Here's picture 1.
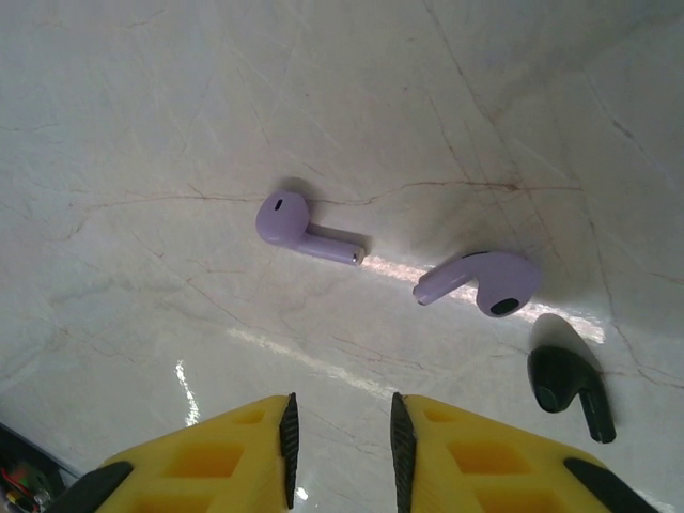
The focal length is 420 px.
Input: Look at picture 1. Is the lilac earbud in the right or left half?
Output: right
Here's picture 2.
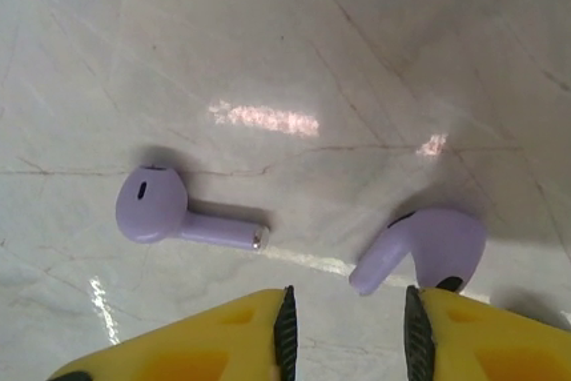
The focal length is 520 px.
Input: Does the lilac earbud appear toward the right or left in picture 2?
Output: right
